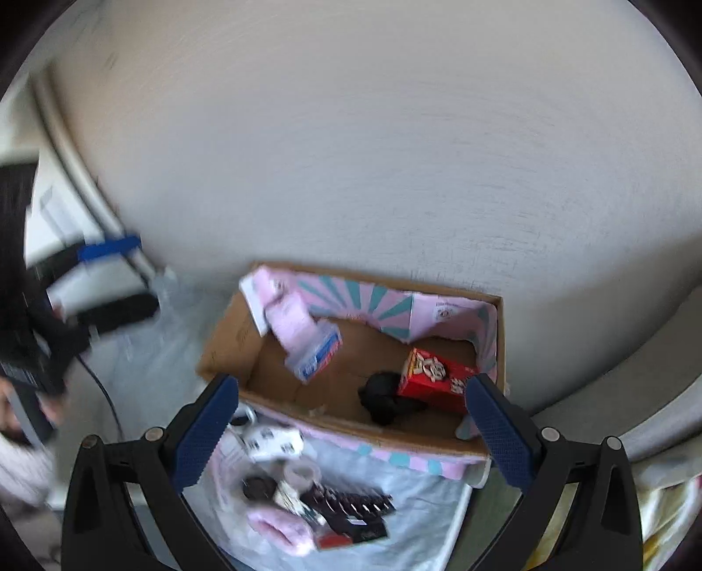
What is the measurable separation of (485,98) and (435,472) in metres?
0.358

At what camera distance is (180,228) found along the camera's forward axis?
37.3 cm

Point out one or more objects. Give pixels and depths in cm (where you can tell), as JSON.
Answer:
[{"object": "cardboard box", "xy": [228, 343], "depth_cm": 30.0}, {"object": "black comb", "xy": [351, 505], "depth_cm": 22.4}, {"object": "red milk carton", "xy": [435, 380], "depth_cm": 25.8}, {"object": "pink tissue pack", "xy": [303, 334], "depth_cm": 33.8}, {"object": "black-and-white spotted roll", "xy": [274, 439], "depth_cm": 27.2}, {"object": "tape ring", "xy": [301, 475]}]

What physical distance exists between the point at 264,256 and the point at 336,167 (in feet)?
0.564

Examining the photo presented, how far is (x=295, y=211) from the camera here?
295 mm

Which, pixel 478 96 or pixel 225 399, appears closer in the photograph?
pixel 225 399

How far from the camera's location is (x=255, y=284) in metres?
0.329

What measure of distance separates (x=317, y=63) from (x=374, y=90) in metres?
0.053

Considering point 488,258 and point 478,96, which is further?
point 488,258

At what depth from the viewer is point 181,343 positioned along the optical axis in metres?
0.430

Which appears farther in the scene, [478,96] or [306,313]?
[306,313]

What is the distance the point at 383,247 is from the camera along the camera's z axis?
296 millimetres

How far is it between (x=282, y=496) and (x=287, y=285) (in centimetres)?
26.7

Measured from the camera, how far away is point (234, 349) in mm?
309

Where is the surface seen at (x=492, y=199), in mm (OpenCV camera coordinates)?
(132, -90, 218)

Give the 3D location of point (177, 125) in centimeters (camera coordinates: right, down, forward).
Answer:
(-20.8, -20.3, 22.6)

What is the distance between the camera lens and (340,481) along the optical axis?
0.257m

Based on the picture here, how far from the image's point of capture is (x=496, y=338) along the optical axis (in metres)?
0.250
